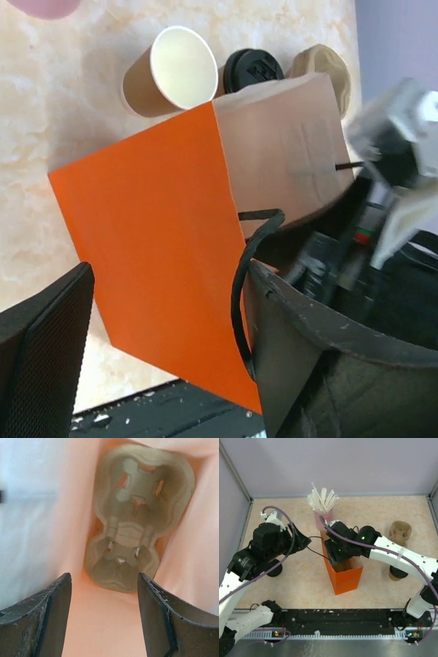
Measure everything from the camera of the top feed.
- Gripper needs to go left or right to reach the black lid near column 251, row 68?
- right
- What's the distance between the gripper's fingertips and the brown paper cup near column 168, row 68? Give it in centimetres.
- approx. 31.0 centimetres
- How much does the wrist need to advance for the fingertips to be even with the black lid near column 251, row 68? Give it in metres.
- approx. 0.349 metres
